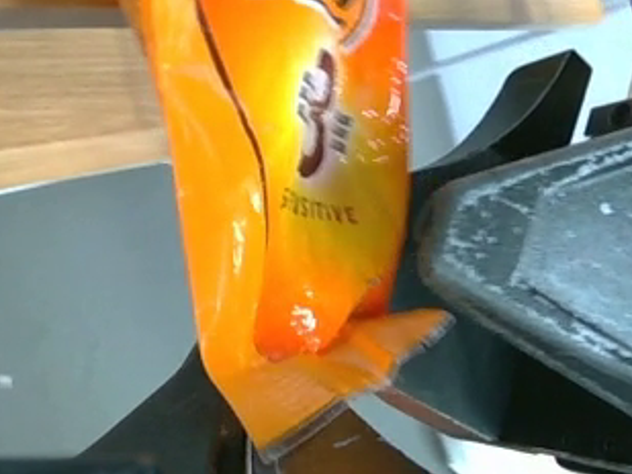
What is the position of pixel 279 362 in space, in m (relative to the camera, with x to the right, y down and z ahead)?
(-0.005, 0.017, 0.108)

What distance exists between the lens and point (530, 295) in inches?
3.97

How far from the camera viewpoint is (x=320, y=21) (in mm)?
107

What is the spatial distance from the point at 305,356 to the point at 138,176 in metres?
0.362

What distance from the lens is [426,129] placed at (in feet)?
2.413

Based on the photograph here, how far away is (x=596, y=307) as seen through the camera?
0.106 metres

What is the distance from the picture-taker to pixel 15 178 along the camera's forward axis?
36.9 cm

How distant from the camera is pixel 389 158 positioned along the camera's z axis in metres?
0.120

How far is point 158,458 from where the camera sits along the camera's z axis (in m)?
0.078

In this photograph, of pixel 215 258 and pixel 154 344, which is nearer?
pixel 215 258

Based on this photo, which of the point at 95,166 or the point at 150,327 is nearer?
the point at 95,166

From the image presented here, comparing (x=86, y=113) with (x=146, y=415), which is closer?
(x=146, y=415)

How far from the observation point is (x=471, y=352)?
17.6cm

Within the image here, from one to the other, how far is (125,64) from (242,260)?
36.8 cm

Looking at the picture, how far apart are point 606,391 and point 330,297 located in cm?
4.0

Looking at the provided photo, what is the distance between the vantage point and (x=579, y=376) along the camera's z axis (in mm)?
109

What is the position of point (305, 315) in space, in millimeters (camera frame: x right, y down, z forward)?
(-2, 10, 104)

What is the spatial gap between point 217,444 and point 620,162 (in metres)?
0.067

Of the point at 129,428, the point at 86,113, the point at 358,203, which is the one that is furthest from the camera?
the point at 86,113

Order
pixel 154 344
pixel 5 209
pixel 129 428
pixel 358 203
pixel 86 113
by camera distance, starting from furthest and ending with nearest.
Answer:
1. pixel 154 344
2. pixel 86 113
3. pixel 5 209
4. pixel 358 203
5. pixel 129 428

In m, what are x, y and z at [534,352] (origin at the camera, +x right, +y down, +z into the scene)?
(0.028, 0.015, 0.106)

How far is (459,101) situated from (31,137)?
0.501 m

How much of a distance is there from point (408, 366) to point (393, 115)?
6.4 cm
